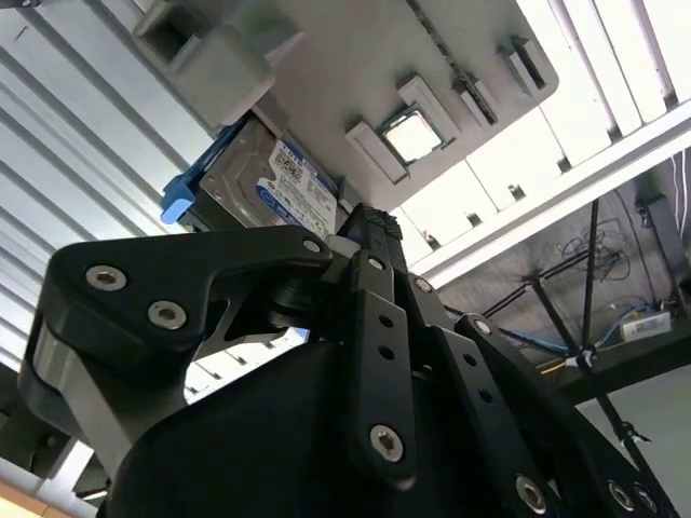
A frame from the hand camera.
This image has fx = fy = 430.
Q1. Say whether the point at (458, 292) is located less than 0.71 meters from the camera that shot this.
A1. nope

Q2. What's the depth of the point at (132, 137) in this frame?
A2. 0.331 meters

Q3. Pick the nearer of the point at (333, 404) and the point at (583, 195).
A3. the point at (333, 404)

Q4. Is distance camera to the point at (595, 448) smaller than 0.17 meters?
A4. yep

